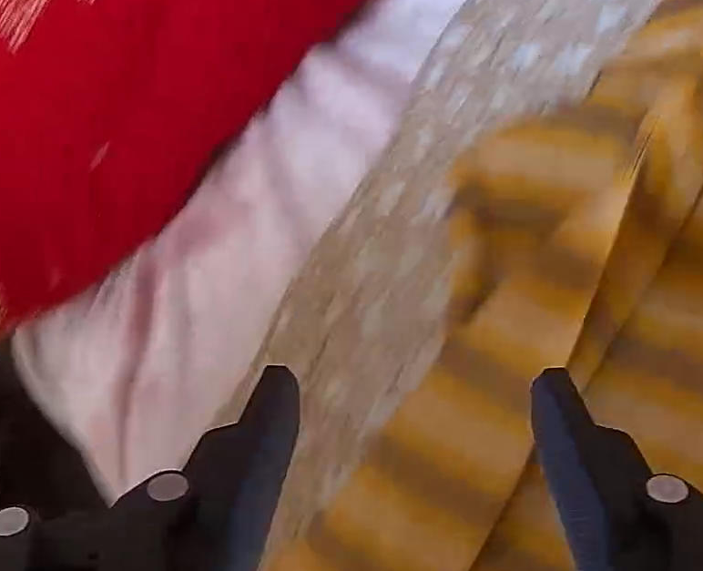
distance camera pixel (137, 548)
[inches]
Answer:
2.8 in.
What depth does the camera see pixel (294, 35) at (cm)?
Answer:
36.0 cm.
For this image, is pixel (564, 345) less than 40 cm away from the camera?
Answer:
Yes.
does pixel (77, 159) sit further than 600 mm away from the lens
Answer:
No.
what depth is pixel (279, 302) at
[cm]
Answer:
29.1 cm.
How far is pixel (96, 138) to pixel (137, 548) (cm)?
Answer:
34.5 cm.
